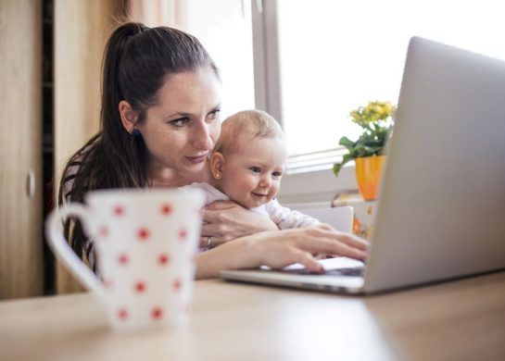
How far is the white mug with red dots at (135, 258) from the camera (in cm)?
35.6
